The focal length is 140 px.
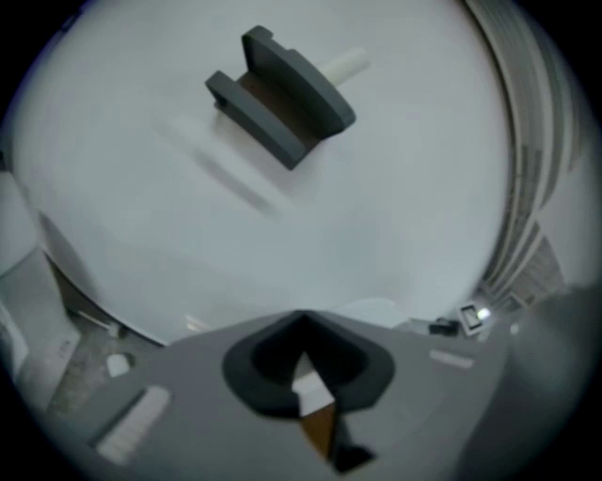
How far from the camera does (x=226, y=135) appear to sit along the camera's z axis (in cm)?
17.6

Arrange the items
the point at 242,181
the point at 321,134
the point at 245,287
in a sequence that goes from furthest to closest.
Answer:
the point at 245,287 > the point at 242,181 > the point at 321,134

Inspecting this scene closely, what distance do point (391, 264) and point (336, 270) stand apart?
0.204 m

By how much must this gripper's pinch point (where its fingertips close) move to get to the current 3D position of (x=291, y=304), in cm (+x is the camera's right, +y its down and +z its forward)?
(-4.4, 13.5, 28.3)

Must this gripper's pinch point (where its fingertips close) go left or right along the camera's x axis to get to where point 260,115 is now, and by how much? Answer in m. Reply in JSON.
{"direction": "left", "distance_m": 0.053}

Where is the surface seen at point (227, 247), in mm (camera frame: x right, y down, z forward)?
(-156, 14, 268)

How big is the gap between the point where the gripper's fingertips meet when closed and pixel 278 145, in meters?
0.166

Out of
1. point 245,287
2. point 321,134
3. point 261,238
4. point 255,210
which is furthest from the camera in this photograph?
point 245,287

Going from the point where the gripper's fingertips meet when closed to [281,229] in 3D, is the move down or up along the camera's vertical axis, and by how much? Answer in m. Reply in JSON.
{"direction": "up", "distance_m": 0.076}

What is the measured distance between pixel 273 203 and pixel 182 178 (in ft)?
0.552

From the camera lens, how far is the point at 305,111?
156 millimetres

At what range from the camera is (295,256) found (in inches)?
12.41

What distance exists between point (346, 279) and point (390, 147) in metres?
0.349

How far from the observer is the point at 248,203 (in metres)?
0.238

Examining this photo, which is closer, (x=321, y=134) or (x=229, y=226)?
(x=321, y=134)

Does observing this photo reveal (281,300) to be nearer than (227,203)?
No

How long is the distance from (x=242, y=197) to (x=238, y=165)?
55 mm

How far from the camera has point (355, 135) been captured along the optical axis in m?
0.216

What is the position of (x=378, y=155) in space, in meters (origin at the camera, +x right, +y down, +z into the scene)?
(0.152, -0.174, 0.241)

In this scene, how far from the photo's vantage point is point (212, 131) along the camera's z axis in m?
0.167

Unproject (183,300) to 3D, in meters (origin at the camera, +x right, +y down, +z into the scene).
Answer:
(-0.333, 0.166, 0.307)

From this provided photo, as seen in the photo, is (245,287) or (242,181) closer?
(242,181)

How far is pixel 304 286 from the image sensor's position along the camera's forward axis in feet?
1.201

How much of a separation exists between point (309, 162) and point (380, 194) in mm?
175

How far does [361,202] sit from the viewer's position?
0.284 meters

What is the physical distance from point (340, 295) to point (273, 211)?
331mm

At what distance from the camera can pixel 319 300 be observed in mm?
410
